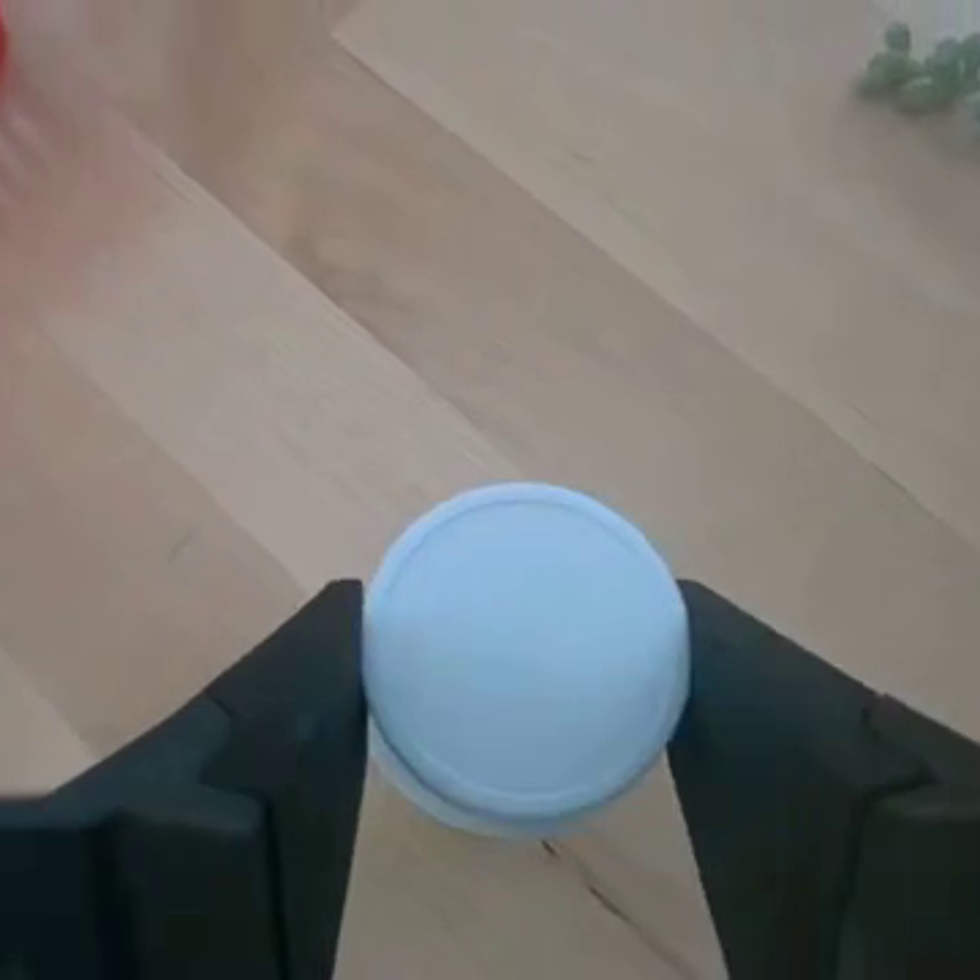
[request] Can you tell how far the white pill bottle @ (529, 654) is from the camera?
[reply] 87 mm
[request] What's the grasp width for the white pill bottle @ (529, 654)?
[reply] 33 mm
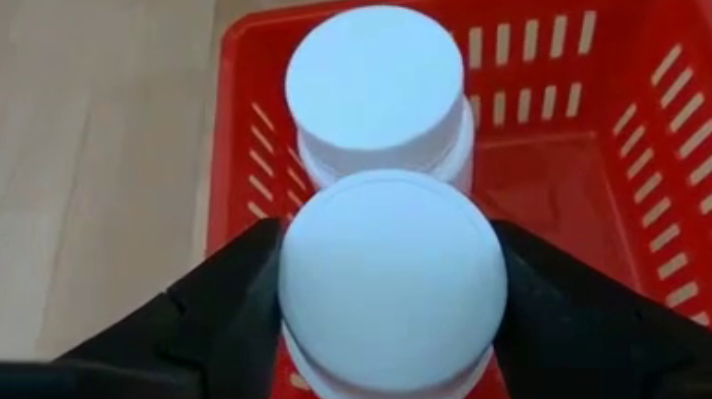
[request] Can you tell how far the cap @ (392, 270) is from the camera?
[reply] 92 mm
[request] What's the grasp width for the cap @ (392, 270)?
[reply] 34 mm
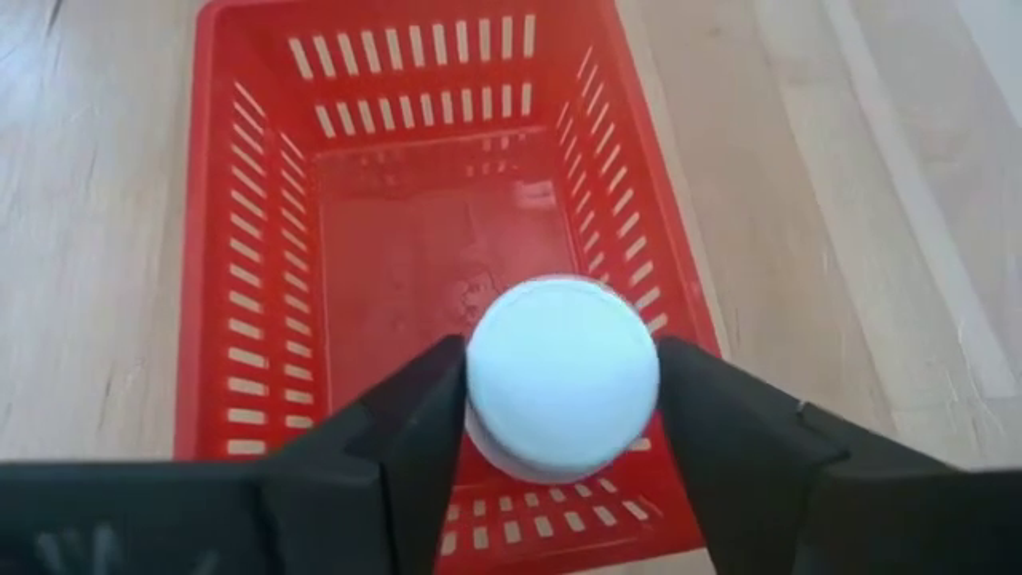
[request] Can you tell how far the sixth bottle @ (562, 376) is from the camera?
[reply] 90 mm
[request] What's the grasp width for the sixth bottle @ (562, 376)?
[reply] 34 mm
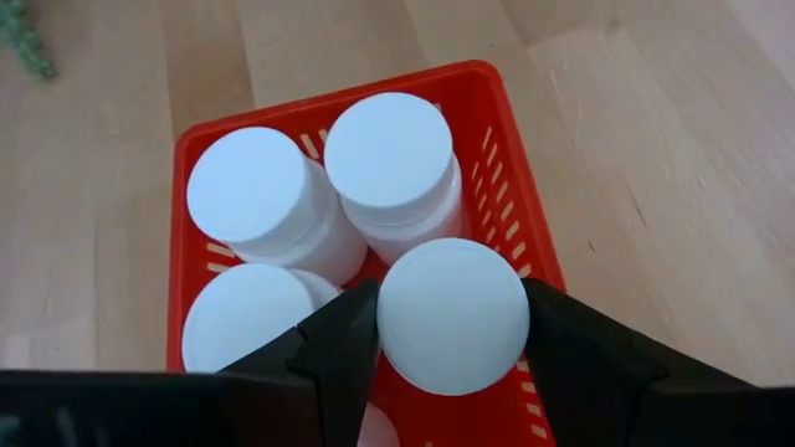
[request] Can you tell how far the upright pill bottle @ (451, 316) is from the camera?
[reply] 89 mm
[request] What's the grasp width for the upright pill bottle @ (451, 316)?
[reply] 33 mm
